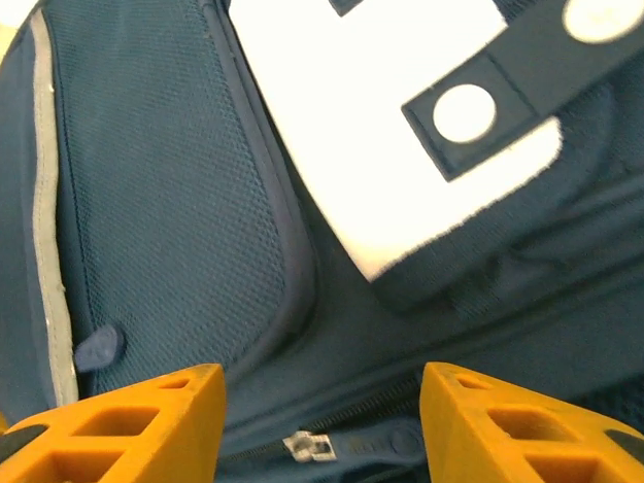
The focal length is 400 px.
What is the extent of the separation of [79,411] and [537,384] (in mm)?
105

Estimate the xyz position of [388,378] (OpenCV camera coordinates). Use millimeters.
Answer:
(19, 40, 117)

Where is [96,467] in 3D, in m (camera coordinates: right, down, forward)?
(-0.034, 0.034, 0.061)

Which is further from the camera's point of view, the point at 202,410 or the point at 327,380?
the point at 327,380

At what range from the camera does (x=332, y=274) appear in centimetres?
12.6

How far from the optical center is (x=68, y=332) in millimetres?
166

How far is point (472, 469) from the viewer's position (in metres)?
0.065

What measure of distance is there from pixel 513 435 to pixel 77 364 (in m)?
0.160

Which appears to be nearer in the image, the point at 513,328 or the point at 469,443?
the point at 469,443

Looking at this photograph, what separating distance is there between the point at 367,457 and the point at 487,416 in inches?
2.38

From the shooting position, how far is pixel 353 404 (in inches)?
4.73

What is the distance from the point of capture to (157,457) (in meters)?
0.059

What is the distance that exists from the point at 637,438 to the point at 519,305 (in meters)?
0.046

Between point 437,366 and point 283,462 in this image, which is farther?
point 283,462

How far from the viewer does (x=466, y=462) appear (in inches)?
2.66

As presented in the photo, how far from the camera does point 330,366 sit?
12.2 centimetres

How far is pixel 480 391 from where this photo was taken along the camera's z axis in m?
0.076

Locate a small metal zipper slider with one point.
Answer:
(303, 445)
